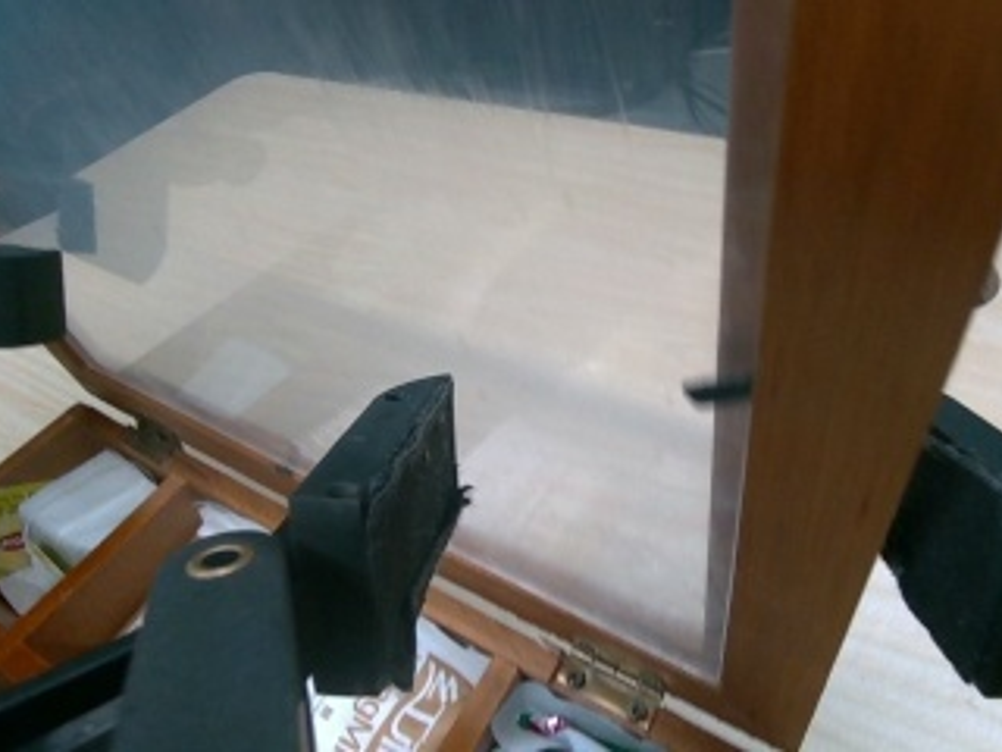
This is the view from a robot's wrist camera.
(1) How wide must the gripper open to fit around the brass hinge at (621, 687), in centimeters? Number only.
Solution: 1.1
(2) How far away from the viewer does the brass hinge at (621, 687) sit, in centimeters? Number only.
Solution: 15.7
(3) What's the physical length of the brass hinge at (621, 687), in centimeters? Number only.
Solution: 2.4
